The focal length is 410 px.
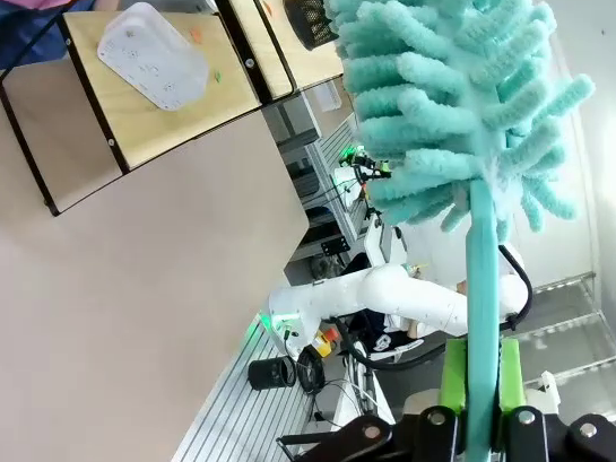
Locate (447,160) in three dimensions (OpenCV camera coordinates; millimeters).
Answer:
(43, -22, 121)

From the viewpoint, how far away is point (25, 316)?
37.9 cm

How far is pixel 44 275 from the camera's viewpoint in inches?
16.84

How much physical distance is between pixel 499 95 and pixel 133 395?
585 millimetres

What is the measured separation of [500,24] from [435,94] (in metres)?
0.036

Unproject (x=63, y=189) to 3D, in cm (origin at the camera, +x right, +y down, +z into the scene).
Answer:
(-33.7, -6.4, 49.6)

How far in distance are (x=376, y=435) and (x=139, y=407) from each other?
551 millimetres

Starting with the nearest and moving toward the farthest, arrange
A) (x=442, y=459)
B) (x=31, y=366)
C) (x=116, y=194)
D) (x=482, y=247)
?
(x=442, y=459) → (x=482, y=247) → (x=31, y=366) → (x=116, y=194)

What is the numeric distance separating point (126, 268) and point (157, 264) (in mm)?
92

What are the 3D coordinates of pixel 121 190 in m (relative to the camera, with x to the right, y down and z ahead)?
(-0.309, -0.072, 0.629)

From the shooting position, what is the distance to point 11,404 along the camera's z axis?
321mm

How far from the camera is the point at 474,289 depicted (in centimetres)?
11.5

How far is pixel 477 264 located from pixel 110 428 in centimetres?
52.6

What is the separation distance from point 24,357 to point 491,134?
474 mm

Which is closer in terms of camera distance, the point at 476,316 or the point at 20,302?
the point at 476,316

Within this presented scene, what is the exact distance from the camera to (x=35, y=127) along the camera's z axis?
1.487ft

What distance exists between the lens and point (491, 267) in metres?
0.114

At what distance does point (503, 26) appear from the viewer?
4.65 inches

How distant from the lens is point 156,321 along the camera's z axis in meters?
0.638

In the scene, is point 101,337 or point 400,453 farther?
point 101,337

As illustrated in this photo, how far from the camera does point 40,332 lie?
395mm

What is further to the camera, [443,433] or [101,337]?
[101,337]

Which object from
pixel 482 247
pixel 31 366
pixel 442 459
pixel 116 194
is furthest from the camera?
pixel 116 194
